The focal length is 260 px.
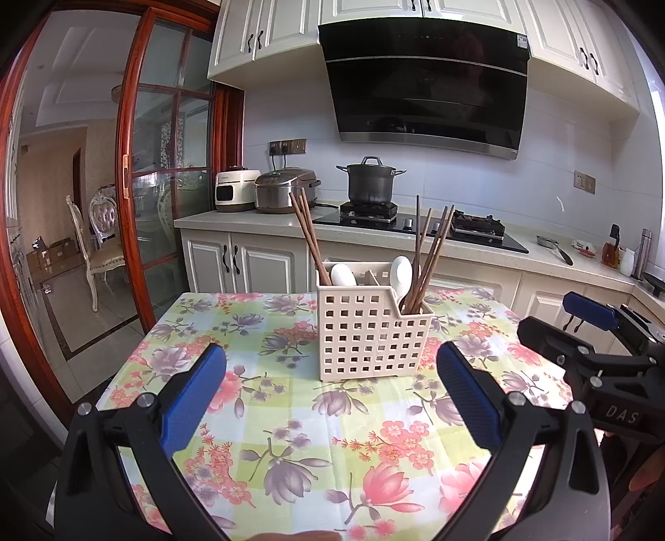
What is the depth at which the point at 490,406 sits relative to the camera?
0.065 m

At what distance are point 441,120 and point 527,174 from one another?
547 millimetres

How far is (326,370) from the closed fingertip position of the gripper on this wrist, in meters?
0.218

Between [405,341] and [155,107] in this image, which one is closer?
[405,341]

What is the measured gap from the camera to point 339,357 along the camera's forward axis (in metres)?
0.316

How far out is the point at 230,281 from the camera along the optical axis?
1.129 m

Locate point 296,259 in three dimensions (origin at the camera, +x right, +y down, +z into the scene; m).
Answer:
(-0.128, -0.052, 0.955)

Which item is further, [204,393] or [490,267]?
[490,267]

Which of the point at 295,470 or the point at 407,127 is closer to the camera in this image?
the point at 295,470

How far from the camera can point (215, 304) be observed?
0.526 metres

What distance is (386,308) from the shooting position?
292mm

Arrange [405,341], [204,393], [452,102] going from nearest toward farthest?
[204,393]
[405,341]
[452,102]

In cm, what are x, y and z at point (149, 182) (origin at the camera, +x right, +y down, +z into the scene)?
(-98.2, -49.6, 106.8)

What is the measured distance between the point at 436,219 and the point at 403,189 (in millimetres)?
253

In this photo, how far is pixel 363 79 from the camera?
0.900 meters

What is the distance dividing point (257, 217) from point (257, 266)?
0.215 meters

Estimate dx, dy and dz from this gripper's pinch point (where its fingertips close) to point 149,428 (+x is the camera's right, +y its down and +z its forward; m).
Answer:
(-0.055, 0.012, -0.078)

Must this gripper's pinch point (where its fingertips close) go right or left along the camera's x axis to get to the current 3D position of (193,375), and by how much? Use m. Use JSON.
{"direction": "left", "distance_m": 0.053}

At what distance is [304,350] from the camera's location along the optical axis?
0.400 m

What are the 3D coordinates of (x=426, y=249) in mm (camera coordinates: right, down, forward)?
(287, -73, 739)

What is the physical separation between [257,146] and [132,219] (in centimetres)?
90.8

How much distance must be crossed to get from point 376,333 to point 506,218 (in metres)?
1.225

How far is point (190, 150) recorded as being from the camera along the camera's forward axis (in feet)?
4.196

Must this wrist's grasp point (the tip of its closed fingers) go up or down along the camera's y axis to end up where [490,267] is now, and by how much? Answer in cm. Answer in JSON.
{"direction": "up", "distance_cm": 5.4}

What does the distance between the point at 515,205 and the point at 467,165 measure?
1.097 feet

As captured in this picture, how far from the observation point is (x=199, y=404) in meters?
0.083

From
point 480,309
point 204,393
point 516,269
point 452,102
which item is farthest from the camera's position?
point 452,102
